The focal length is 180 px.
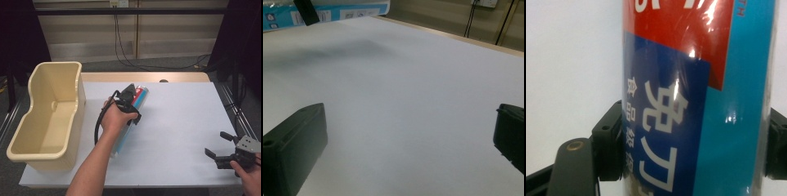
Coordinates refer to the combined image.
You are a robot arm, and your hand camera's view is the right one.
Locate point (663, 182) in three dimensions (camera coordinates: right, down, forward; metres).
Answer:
(0.002, 0.029, 0.061)

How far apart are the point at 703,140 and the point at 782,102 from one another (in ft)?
0.54

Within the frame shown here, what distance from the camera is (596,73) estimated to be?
6.43 inches

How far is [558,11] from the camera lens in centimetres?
15.8

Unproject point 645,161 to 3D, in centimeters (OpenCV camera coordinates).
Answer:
(-0.4, 2.2, 6.3)

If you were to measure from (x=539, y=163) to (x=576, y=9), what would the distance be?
14.1 cm

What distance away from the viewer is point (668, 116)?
57mm

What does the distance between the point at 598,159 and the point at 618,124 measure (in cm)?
1.6

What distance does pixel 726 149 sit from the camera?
0.181 feet

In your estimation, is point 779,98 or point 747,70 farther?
point 779,98

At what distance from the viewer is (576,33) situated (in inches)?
6.30

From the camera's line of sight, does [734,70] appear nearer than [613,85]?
Yes

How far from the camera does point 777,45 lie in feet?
0.55

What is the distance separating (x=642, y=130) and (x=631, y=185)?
2.5cm

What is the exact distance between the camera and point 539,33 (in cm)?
15.9

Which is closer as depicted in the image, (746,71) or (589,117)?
(746,71)

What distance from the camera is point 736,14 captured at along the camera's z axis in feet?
0.16

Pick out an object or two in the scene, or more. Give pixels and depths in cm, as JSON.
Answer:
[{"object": "long cylindrical roll", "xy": [697, 89], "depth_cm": 5.4}]
